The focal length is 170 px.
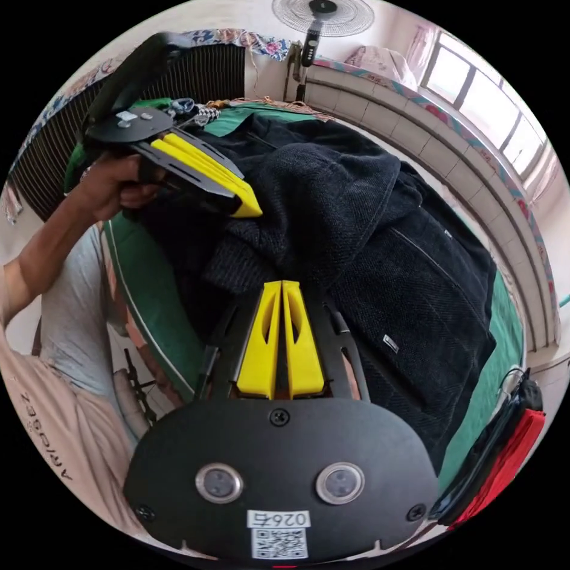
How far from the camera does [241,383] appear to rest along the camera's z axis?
0.060 metres

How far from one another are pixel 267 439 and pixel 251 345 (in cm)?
4.3

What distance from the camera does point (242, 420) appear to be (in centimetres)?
4.2

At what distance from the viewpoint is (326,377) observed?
62 mm

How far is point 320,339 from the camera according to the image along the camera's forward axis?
0.077 meters

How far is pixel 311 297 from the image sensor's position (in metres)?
0.102

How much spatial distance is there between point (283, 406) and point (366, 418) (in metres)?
0.028

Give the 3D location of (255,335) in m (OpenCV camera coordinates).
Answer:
(-0.014, 0.025, 0.081)

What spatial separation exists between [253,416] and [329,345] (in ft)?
0.149

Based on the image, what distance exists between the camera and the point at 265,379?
0.062 m

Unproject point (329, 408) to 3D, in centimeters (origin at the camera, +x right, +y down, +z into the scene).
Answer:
(1.5, 4.0, 4.5)

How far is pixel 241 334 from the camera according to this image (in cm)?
7.9

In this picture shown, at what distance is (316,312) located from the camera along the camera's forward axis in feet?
0.301

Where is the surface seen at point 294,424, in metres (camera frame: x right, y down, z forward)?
(0.003, 0.043, 0.041)

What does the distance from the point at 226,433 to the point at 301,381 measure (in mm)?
34

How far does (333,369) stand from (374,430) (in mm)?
30

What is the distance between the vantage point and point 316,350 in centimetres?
7.4

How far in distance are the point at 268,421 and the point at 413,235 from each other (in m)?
0.331
